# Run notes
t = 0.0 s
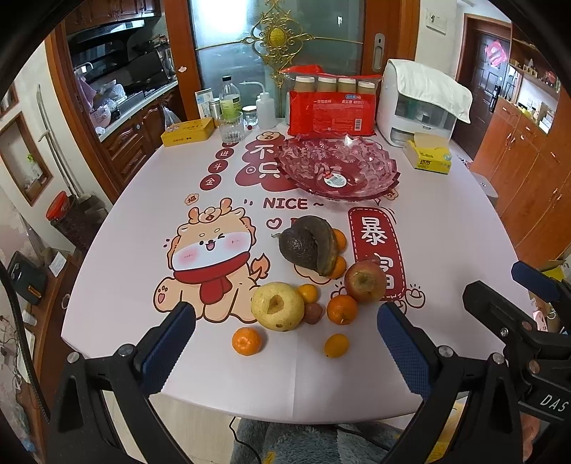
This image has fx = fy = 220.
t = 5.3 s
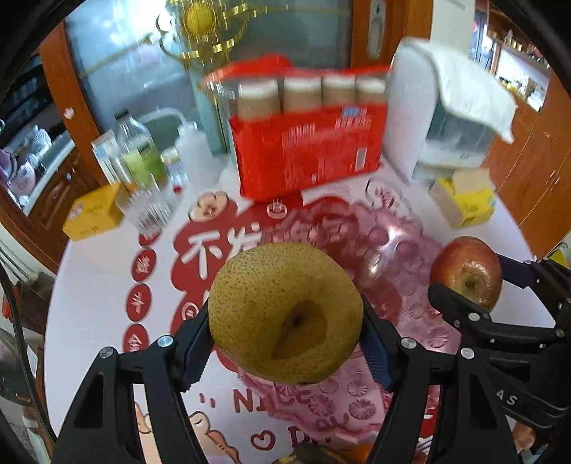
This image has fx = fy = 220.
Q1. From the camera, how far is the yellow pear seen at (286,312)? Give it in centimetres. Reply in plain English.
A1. About 7.5 centimeters from the camera.

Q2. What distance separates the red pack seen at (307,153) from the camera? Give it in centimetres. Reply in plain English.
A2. That's 31.9 centimeters.

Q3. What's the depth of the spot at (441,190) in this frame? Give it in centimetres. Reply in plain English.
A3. The depth is 33.9 centimeters.

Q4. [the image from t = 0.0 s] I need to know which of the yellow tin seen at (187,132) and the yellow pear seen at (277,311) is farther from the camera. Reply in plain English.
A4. It's the yellow tin.

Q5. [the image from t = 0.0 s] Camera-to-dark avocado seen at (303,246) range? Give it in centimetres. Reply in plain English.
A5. The dark avocado seen at (303,246) sits about 33.4 centimeters away.

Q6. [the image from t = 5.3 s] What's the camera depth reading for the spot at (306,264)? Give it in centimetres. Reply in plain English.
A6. That's 8.3 centimeters.

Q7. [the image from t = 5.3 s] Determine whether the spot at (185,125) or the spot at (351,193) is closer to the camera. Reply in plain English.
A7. The spot at (185,125) is in front.

